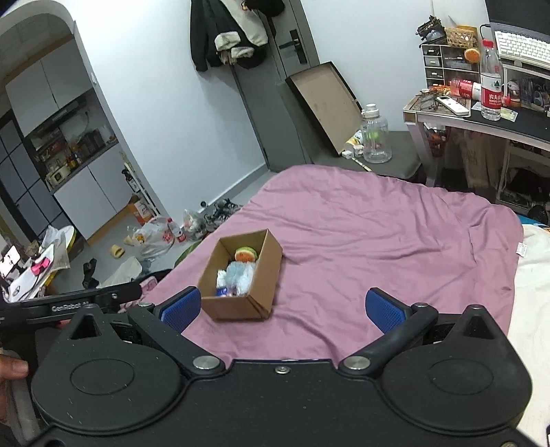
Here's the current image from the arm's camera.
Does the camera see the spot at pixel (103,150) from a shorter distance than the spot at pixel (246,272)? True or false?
False
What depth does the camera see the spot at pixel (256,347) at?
That's 0.5 m.
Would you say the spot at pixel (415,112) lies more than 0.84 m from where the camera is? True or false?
False
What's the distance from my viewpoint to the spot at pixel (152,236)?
It's about 1.6 m away.
